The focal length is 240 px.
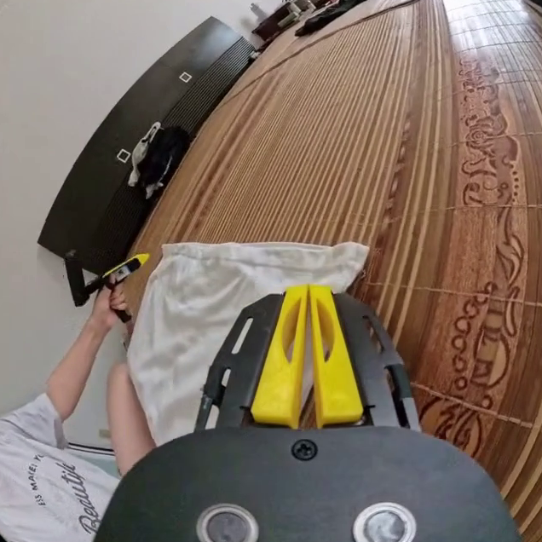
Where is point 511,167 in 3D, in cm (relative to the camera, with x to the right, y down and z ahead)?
(21.2, -9.3, 12.9)

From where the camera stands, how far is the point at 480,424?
99 millimetres

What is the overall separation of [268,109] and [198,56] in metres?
1.759

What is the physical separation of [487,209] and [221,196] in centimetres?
57.7

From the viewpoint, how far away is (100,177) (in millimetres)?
1421

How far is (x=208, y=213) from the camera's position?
621 mm

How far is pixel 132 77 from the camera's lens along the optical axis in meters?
1.380

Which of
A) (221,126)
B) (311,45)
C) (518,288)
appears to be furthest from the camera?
(221,126)

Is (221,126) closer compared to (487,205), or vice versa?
(487,205)

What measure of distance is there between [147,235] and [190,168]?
0.408m

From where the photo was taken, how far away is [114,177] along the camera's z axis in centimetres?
146.5

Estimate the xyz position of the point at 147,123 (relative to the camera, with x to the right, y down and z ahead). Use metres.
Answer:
(-0.978, -1.092, 1.505)

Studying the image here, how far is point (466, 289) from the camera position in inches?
5.63

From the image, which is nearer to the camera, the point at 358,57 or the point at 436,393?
the point at 436,393

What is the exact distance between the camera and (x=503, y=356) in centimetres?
10.4

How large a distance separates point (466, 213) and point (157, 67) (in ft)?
7.674

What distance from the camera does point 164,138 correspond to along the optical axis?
47.02 inches

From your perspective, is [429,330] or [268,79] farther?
[268,79]

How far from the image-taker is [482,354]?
11.7cm

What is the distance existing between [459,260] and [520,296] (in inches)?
2.31

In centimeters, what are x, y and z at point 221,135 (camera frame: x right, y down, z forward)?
(-21.9, -54.6, 88.6)

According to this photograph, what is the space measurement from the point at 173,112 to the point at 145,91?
313 millimetres

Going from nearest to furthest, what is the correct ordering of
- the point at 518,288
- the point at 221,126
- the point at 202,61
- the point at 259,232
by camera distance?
the point at 518,288, the point at 259,232, the point at 221,126, the point at 202,61
